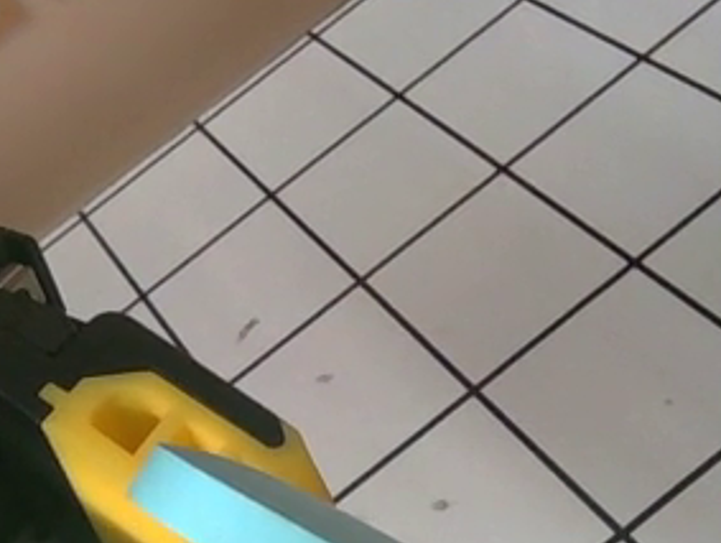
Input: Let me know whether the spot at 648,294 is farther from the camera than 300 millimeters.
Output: Yes
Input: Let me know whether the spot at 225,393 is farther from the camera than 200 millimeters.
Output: No
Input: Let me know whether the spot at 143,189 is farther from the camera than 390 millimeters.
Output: Yes
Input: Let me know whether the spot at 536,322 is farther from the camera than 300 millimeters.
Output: Yes
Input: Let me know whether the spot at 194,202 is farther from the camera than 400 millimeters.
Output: Yes
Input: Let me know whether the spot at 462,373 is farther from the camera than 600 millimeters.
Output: No
